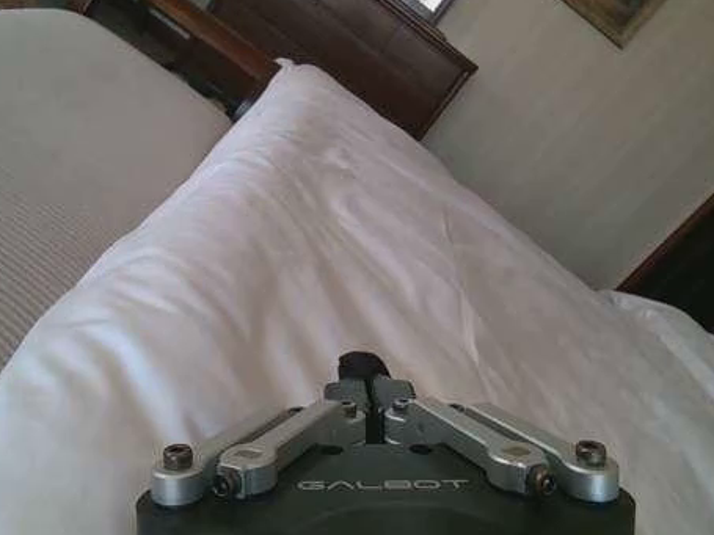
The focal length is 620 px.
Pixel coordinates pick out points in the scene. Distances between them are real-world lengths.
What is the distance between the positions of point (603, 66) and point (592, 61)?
0.211 ft

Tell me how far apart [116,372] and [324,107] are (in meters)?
0.908

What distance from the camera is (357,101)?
1380mm

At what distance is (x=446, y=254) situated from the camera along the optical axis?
81.4cm

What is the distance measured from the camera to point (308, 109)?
3.537 ft

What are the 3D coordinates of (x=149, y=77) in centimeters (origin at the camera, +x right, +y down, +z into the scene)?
(-41.7, -38.3, 121.9)

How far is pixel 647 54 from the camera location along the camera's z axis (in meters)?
3.200

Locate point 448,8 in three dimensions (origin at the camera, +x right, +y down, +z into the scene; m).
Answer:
(0.461, -1.315, 3.119)

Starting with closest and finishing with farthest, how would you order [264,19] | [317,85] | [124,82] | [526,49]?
[124,82]
[317,85]
[264,19]
[526,49]

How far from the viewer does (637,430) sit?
784mm

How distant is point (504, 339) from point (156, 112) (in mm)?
745

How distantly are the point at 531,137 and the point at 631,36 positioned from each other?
68.6 cm

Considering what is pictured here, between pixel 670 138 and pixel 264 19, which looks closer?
pixel 264 19

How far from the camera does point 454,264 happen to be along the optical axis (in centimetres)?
81.1

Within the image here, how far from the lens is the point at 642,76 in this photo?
3.243 meters

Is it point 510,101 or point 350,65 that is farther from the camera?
point 510,101

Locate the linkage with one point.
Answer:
(378,444)

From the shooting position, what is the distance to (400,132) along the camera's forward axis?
1.338 m
